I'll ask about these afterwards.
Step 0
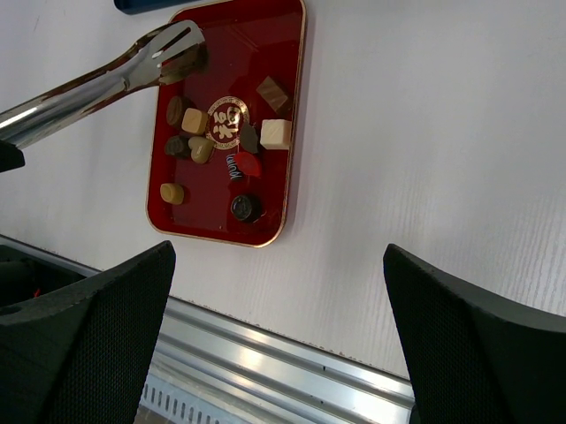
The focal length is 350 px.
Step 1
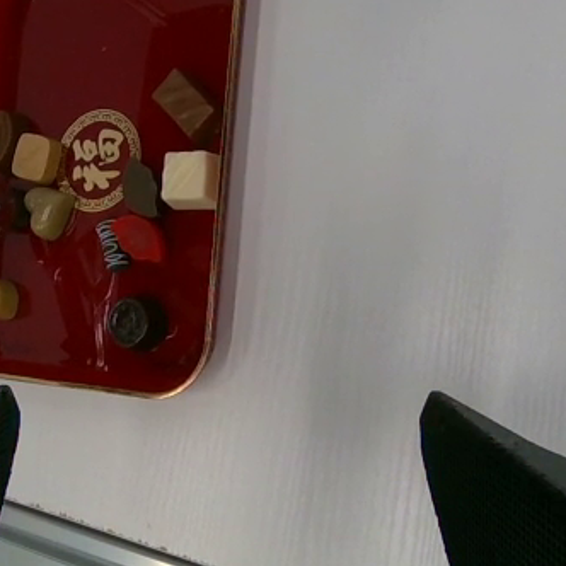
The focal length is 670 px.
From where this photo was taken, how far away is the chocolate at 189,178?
0.316 metres or so.
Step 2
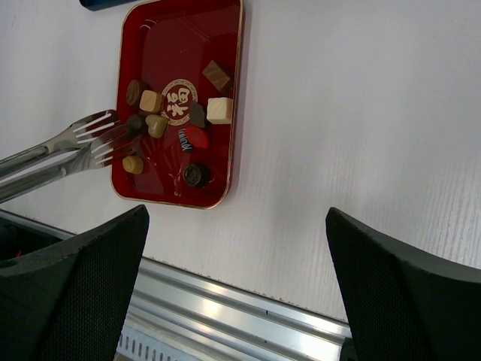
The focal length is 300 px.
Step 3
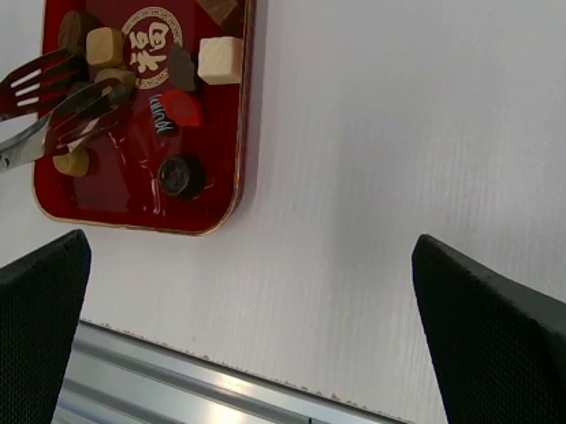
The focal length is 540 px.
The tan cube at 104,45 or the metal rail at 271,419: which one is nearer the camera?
The nearer one is the metal rail.
